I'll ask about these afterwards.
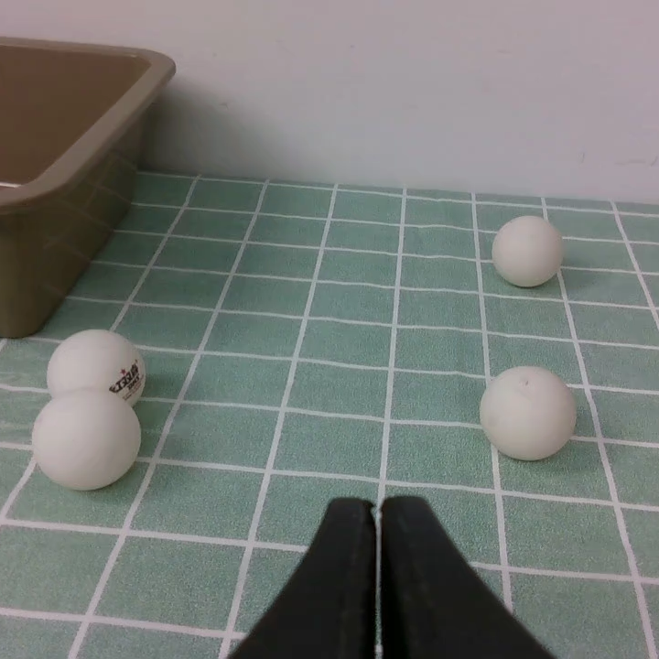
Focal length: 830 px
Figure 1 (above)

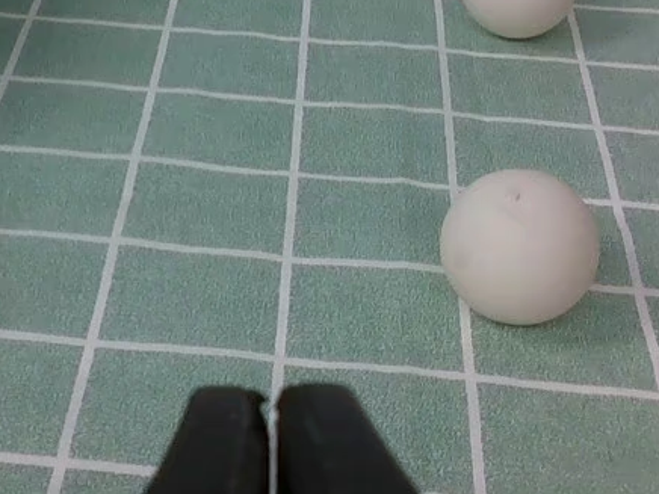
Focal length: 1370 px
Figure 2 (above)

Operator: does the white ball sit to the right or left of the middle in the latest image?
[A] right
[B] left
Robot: [A]
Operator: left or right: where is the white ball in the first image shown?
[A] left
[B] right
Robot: [B]
